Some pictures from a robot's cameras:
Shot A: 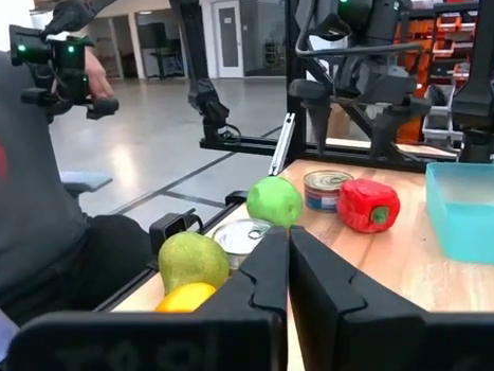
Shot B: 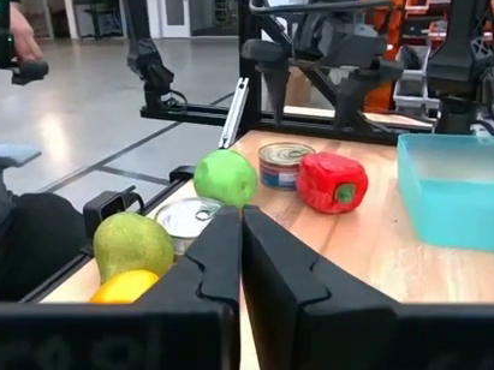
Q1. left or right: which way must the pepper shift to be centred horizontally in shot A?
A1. Left.

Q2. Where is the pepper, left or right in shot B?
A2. Right.

